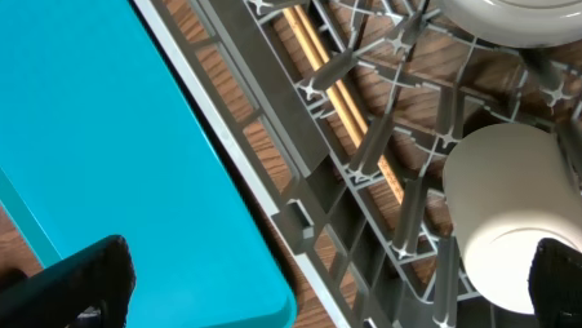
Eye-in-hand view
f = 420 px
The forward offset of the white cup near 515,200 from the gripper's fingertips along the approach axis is 8.2 centimetres.
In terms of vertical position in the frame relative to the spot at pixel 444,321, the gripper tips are further up.
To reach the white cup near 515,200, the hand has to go right.
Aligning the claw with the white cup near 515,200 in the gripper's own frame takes 8.3 centimetres right and 4.5 centimetres down.
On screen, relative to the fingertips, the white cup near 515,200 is higher.
